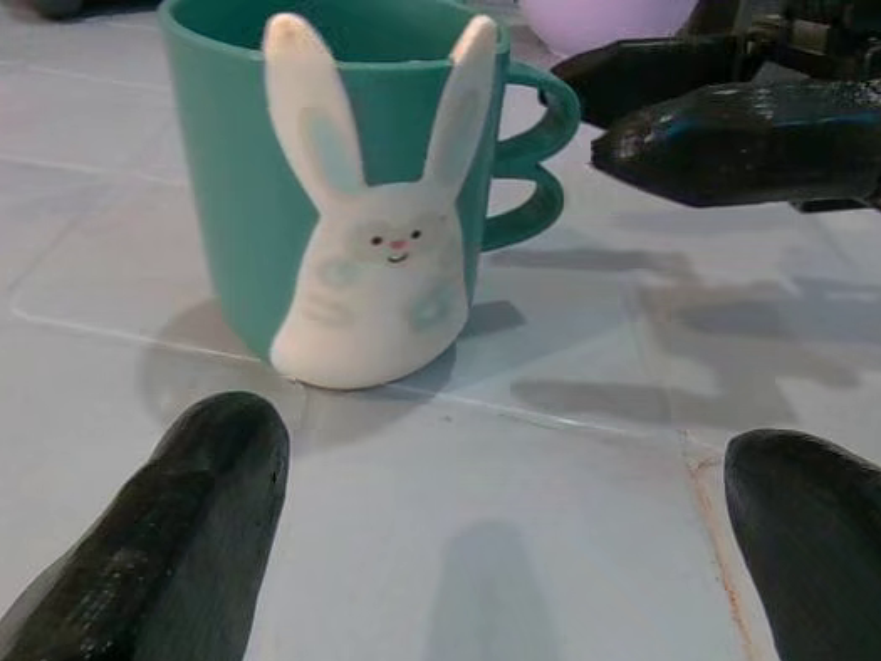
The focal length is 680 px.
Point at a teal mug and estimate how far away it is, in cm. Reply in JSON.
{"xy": [343, 118], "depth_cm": 13.6}
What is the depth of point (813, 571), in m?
0.08
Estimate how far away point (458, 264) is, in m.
0.18
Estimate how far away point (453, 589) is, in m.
0.15
